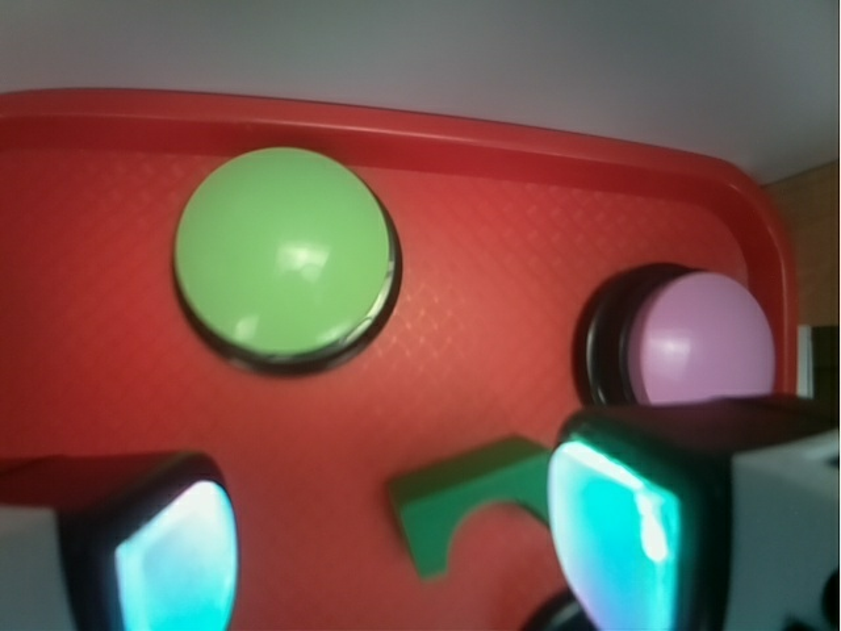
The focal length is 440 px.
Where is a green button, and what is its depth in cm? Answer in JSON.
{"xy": [287, 250], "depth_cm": 14.0}
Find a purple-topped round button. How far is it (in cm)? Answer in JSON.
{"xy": [702, 341], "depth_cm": 16.4}
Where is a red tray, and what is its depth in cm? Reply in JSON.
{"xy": [515, 217], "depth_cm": 19.1}
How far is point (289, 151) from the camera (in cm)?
14.5
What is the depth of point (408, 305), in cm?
18.1
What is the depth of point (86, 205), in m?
0.16
